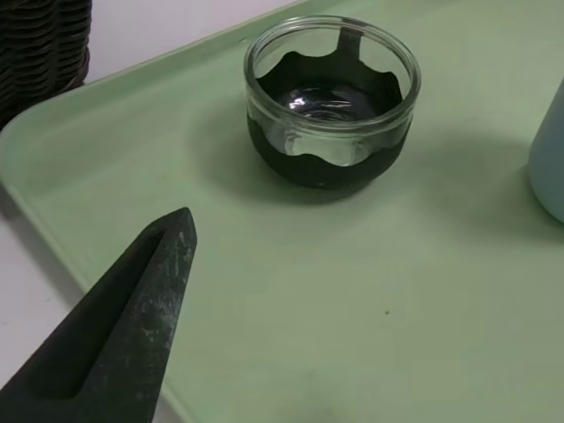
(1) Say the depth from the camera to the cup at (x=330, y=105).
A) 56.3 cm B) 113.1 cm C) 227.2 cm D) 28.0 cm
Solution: D)
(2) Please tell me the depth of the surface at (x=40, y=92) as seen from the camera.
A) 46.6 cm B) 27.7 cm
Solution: B)
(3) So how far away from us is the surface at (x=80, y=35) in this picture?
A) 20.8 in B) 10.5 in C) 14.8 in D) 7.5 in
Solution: B)
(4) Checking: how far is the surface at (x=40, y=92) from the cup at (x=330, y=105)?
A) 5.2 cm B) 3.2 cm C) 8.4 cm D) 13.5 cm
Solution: D)
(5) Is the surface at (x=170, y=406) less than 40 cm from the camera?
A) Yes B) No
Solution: A)
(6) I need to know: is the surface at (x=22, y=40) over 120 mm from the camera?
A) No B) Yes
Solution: B)
